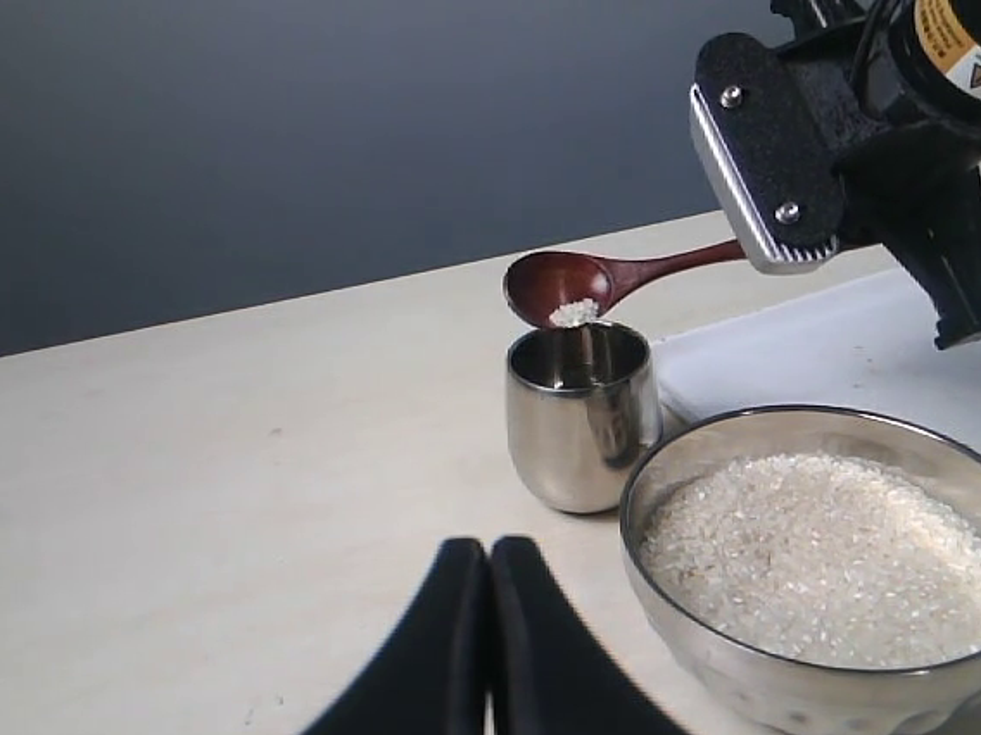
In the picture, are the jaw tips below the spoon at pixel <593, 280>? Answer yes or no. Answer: Yes.
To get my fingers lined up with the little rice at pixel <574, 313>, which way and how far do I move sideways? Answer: 4.8 centimeters right, approximately.
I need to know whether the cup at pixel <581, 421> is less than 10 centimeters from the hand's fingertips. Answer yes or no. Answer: no
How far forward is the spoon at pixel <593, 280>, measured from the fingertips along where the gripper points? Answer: Looks like 33.9 centimeters.
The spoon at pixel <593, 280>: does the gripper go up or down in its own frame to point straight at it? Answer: In the end effector's frame, pointing straight at the spoon at pixel <593, 280> requires the gripper to move down.
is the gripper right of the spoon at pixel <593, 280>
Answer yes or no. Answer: no
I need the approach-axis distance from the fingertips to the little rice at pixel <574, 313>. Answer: It's 32.2 centimeters.
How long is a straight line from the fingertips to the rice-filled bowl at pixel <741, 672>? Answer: The fingertips are 18.9 centimeters from the rice-filled bowl at pixel <741, 672>.
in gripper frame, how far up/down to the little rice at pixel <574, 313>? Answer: The up/down move of the end effector in its own frame that lines it up with the little rice at pixel <574, 313> is 5.2 centimeters down.
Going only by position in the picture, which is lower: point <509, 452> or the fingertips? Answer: In the picture, the fingertips appear lower than point <509, 452>.
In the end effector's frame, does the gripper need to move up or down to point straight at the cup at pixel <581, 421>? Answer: In the gripper's frame, the vertical direction toward the cup at pixel <581, 421> is down.
